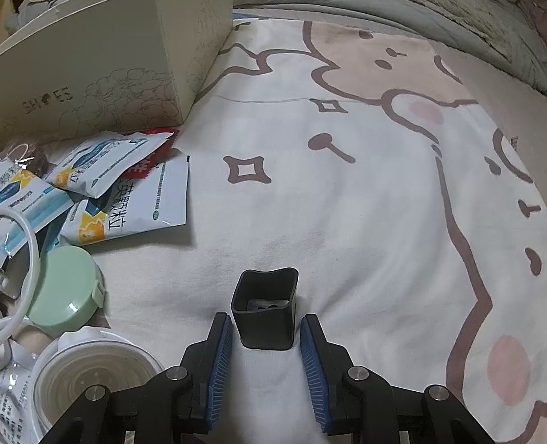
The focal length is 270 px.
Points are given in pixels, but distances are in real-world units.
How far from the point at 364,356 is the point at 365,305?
24 mm

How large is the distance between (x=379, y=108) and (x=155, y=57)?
191 millimetres

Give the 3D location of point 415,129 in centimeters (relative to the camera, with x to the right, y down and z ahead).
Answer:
(12.5, -8.5, 20.9)

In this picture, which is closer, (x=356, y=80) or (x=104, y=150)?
(x=104, y=150)

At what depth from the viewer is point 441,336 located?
4.44 inches

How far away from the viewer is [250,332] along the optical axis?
0.102 meters

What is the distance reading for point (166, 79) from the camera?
162mm

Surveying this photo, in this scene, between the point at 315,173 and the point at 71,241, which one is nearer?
the point at 71,241

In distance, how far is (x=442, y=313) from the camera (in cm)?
12.0

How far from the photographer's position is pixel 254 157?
0.174 metres

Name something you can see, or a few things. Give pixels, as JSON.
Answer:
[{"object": "small black cup", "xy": [265, 309]}]

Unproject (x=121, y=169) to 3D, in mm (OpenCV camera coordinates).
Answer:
(-84, -32, 135)

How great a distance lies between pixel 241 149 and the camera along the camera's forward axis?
0.179 metres

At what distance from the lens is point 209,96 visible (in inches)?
8.35

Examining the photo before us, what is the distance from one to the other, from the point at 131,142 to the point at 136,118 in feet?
0.151

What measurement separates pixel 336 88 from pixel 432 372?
0.809 ft

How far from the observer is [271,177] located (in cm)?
16.5

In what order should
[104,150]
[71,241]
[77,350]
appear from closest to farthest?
[77,350] → [71,241] → [104,150]
